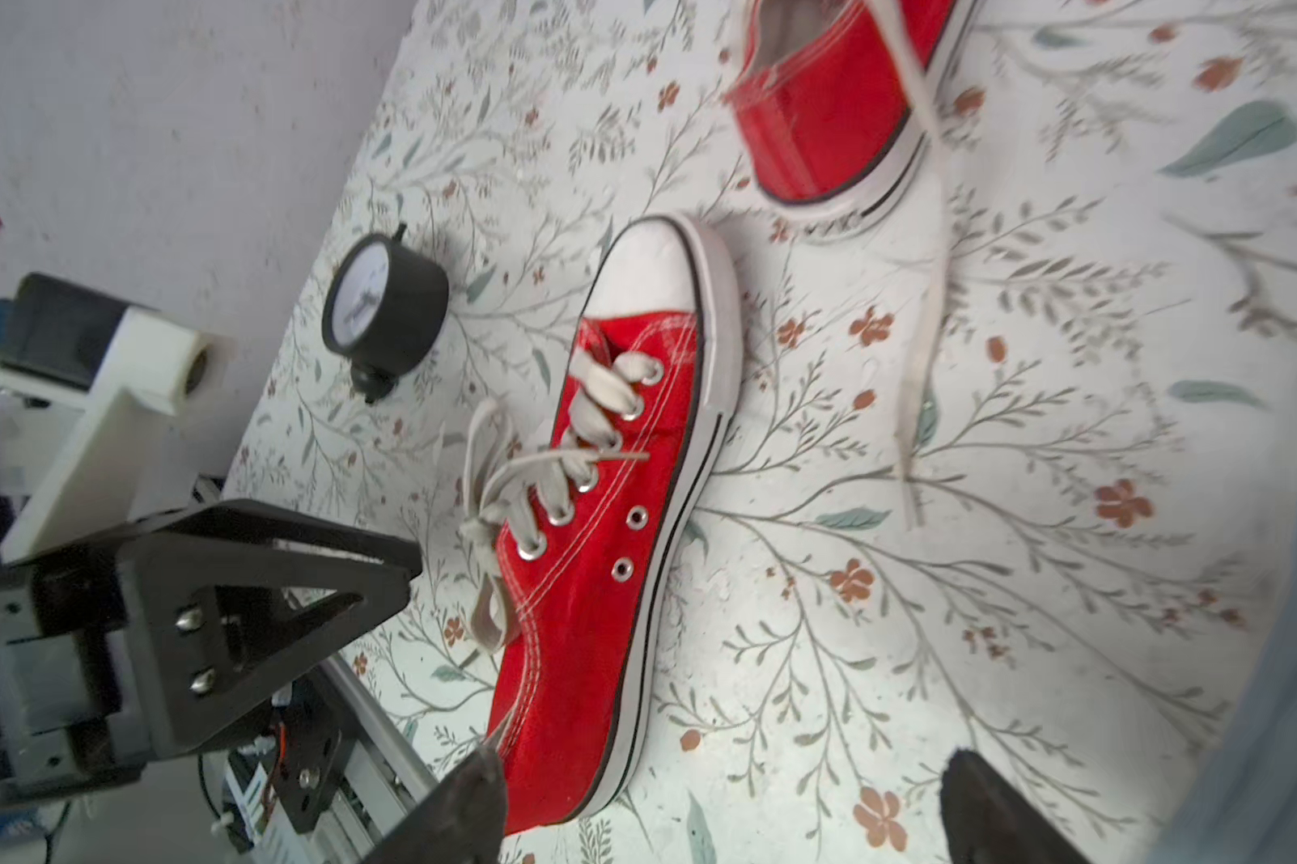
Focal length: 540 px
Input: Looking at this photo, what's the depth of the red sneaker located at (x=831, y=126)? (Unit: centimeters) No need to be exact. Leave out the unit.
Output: 19
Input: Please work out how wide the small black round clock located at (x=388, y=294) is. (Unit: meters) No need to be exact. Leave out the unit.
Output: 0.09
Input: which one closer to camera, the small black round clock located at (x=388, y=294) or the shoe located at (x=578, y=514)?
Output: shoe
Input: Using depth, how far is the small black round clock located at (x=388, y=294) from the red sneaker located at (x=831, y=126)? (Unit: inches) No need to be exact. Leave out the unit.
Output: 12
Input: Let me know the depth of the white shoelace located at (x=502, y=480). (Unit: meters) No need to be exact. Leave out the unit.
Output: 0.21
